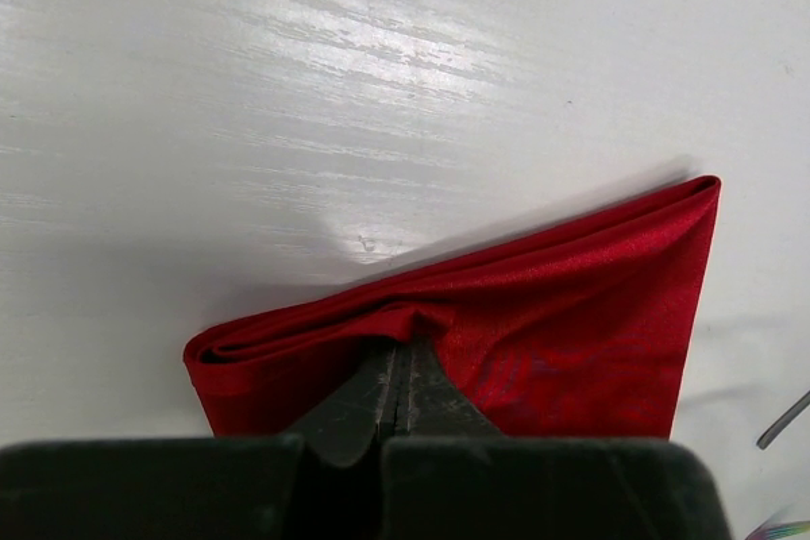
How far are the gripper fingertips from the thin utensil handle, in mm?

300 mm

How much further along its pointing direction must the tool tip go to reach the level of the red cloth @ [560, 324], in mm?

20 mm

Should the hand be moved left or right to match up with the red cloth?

Right

